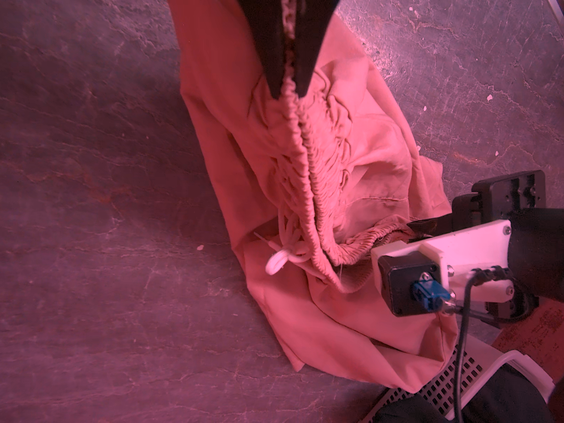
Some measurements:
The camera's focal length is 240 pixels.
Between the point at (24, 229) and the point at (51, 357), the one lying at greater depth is the point at (51, 357).
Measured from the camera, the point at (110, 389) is 29.2 cm away.
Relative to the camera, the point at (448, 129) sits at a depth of 29.8 cm.
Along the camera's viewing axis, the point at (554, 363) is 44.7 cm out.
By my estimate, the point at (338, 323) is 28.6 cm from the camera.
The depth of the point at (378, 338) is 30.0 cm.
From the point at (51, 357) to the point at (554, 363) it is 83.5 cm.
